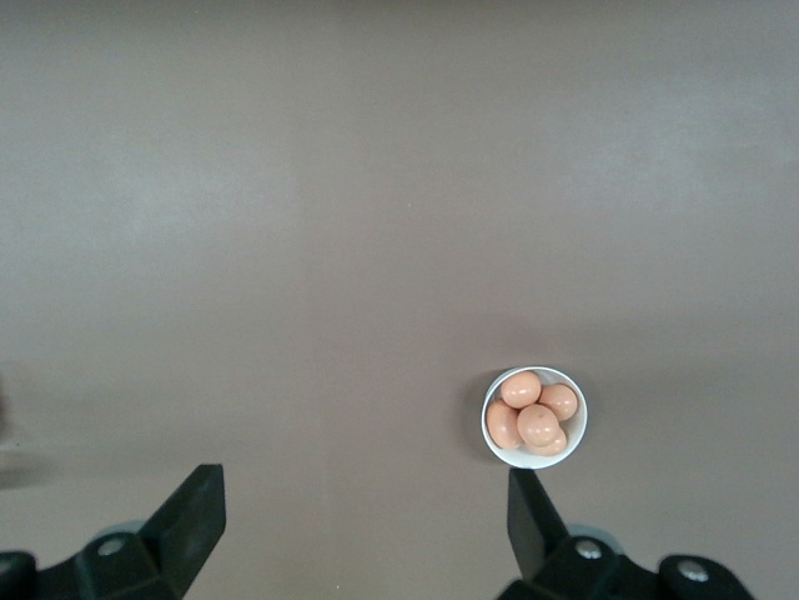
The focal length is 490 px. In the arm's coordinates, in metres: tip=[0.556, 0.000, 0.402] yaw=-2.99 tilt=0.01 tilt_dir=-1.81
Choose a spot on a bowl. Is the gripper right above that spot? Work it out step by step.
Bowl: at (517, 456)
Where the gripper would land: (388, 317)
Offset right in the picture ≈ 0.143 m
Offset up in the picture ≈ -0.154 m
Picture right, in the arm's axes = (cos(yaw), sin(yaw)) = (cos(-2.99), sin(-2.99)) = (-0.989, -0.151)
Picture up, in the arm's axes = (-sin(yaw), cos(yaw)) = (0.151, -0.989)
Move = offset right · picture right + offset up · picture up = 0.143 · (-0.989, -0.151) + (-0.154) · (0.151, -0.989) = (-0.165, 0.131) m
Goal = tip + move = (0.556, 0.000) + (-0.165, 0.131) = (0.391, 0.131) m
Length of the move = √((-0.165)² + 0.131²) = 0.211 m
Lined up (within 0.02 m)? 0.211 ≥ 0.02, so no
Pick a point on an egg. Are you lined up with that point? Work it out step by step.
Egg: at (519, 390)
Where the gripper would land: (388, 317)
Offset right in the picture ≈ 0.144 m
Offset up in the picture ≈ -0.077 m
Picture right, in the arm's axes = (cos(yaw), sin(yaw)) = (cos(-2.99), sin(-2.99)) = (-0.989, -0.151)
Picture up, in the arm's axes = (-sin(yaw), cos(yaw)) = (0.151, -0.989)
Move = offset right · picture right + offset up · picture up = 0.144 · (-0.989, -0.151) + (-0.077) · (0.151, -0.989) = (-0.154, 0.054) m
Goal = tip + move = (0.556, 0.000) + (-0.154, 0.054) = (0.402, 0.054) m
Length of the move = √((-0.154)² + 0.054²) = 0.163 m
Lined up (within 0.02 m)? 0.163 ≥ 0.02, so no
